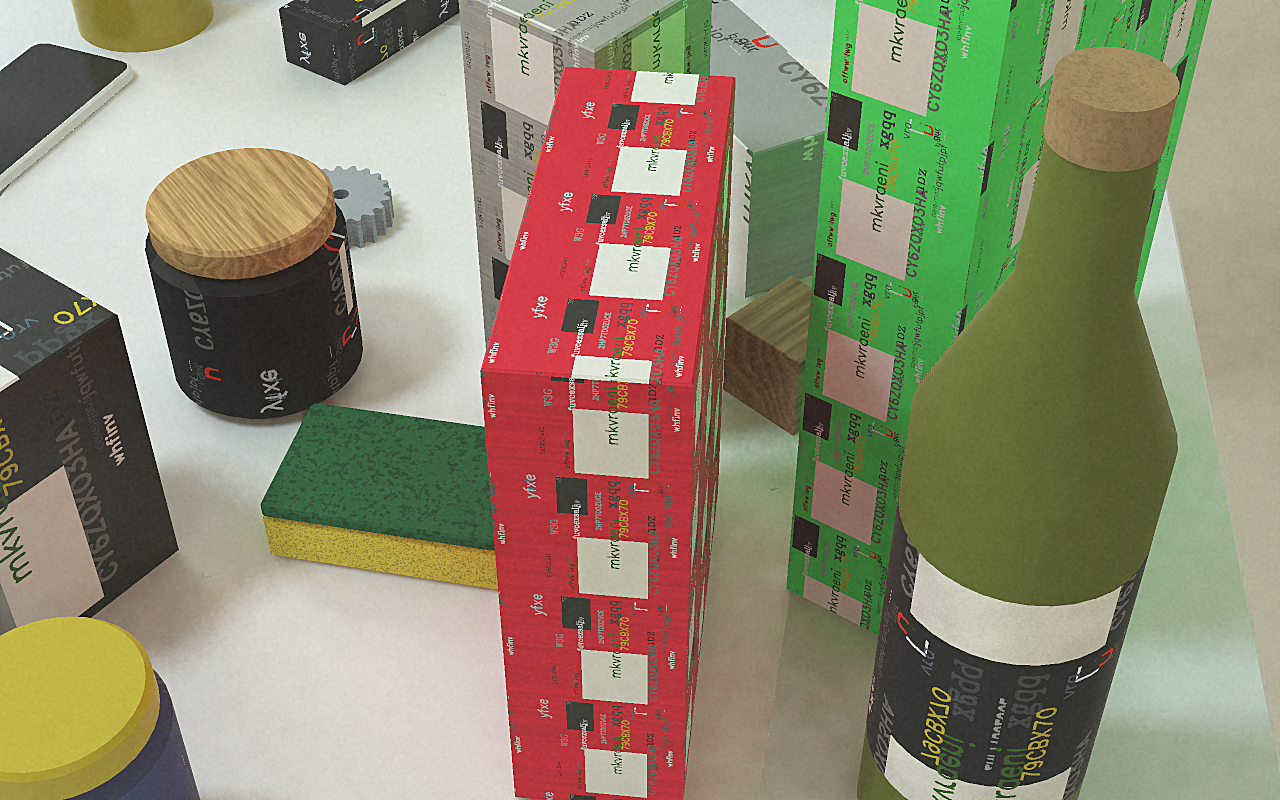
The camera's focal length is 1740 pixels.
At what distance from the camera does the bottle located at x=1032, y=476 appear?
Around 18.5 inches
Using depth, how far is the bottle located at x=1032, y=476 from the box located at x=611, y=431?
Around 4.7 inches
I want to know how far point x=374, y=707 is from the camera.
Around 25.8 inches
I'm trying to tell which is farther from the camera, the jar located at x=254, y=282 or the box located at x=611, y=431.
The jar
How far is point x=211, y=16 from where the picture was taken?
Around 40.7 inches
